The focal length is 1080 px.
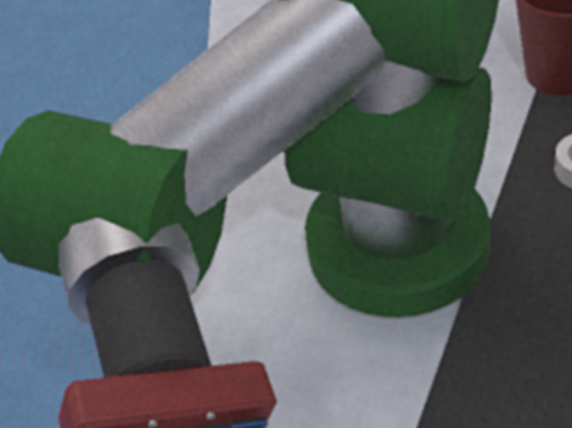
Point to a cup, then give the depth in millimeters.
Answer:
(565, 39), 905 millimeters

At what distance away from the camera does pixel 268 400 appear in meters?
0.627

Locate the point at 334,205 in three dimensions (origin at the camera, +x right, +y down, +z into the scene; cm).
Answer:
(3.8, -0.7, 85.2)

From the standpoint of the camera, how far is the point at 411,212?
0.758 meters

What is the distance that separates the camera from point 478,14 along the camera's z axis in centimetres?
68.7

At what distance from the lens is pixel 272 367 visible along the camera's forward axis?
79.6cm

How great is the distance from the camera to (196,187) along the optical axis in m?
0.688

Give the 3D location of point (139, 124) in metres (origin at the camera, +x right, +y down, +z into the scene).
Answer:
(-0.093, -0.057, 0.688)

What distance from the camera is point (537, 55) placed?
0.935 metres

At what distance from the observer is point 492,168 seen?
912mm

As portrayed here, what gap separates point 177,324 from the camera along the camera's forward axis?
0.633 metres
